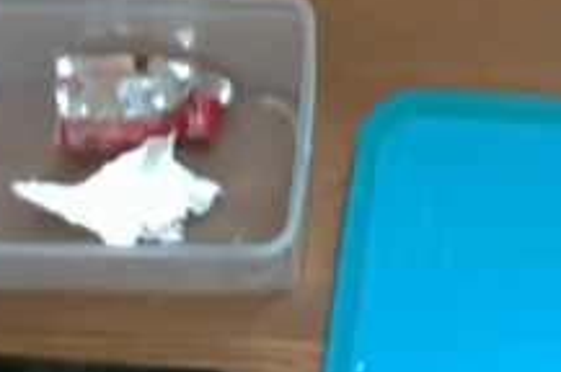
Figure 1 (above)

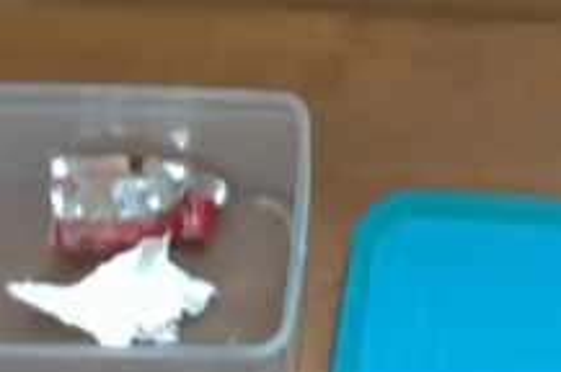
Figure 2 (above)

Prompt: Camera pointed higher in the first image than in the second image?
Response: no

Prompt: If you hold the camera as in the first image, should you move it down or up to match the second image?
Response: up

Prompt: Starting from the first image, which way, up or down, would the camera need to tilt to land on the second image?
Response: up

